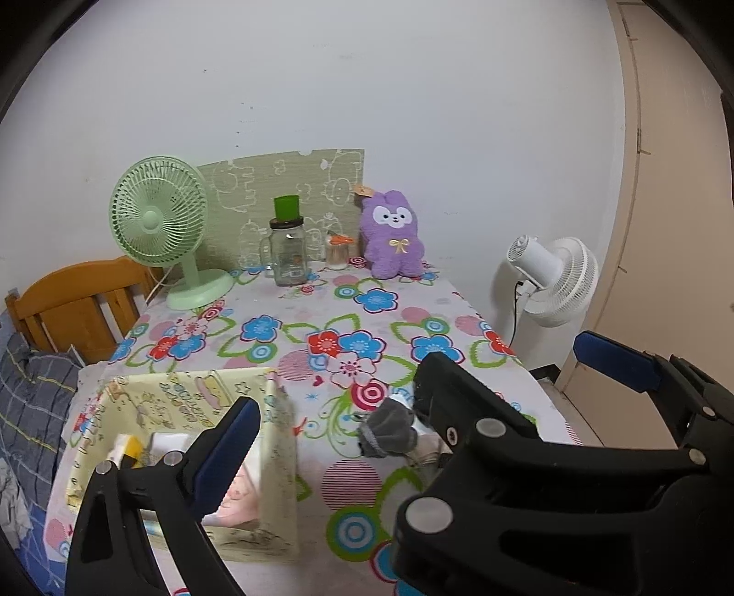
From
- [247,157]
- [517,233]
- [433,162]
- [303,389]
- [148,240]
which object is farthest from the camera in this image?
[517,233]

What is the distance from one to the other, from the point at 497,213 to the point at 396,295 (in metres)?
0.466

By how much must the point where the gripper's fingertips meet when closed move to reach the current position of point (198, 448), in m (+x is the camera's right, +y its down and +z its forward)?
(-0.055, 0.007, -0.058)

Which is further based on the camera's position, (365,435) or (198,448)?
(365,435)

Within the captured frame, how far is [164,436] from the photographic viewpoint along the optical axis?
0.245 meters

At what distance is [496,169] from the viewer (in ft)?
2.179

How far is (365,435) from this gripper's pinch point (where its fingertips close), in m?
0.141

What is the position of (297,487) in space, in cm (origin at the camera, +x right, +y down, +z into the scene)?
(-7.0, 16.1, 23.3)

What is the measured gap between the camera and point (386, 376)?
0.367 meters

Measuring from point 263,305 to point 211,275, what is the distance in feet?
0.652

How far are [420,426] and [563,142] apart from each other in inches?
38.54

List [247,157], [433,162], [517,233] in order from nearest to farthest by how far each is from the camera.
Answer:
[247,157]
[433,162]
[517,233]

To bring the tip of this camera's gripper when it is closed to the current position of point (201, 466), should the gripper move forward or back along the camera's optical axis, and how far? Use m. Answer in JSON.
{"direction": "back", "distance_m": 0.064}

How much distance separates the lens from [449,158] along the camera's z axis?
63.0 centimetres

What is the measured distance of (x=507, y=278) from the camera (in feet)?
2.882

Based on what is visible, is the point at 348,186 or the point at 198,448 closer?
the point at 198,448

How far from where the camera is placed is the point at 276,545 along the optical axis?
0.124 meters

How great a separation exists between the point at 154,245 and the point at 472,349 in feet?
1.879

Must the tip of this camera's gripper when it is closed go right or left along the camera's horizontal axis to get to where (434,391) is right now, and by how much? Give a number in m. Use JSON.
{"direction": "right", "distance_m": 0.021}

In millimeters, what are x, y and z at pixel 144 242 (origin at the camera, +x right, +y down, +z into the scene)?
(-404, -141, 372)

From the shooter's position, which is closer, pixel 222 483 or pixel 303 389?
pixel 222 483

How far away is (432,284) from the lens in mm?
599

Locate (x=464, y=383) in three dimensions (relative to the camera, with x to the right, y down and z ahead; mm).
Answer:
(29, 19, 81)

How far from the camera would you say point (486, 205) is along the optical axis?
72.1 cm

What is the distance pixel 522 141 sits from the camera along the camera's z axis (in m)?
0.621

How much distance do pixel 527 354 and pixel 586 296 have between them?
25.50 inches

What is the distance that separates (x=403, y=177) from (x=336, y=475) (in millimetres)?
657
